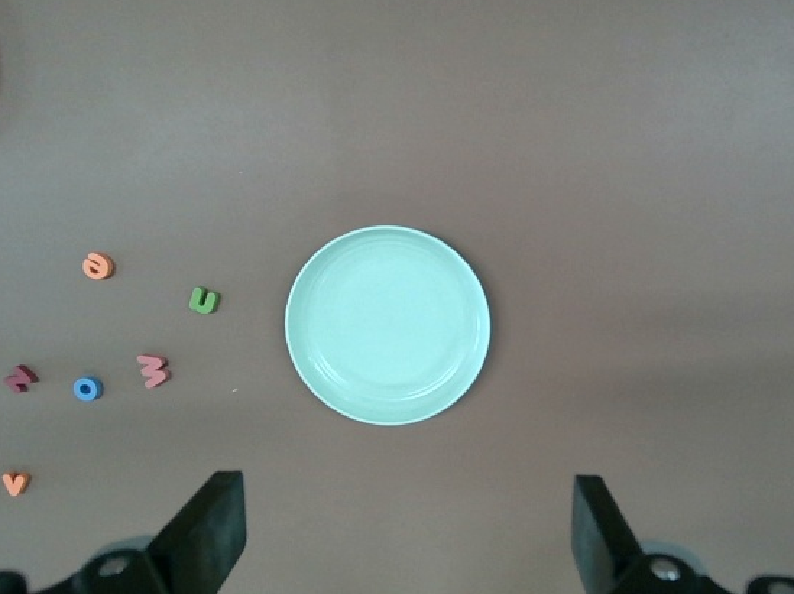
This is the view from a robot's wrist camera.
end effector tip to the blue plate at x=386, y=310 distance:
16 inches
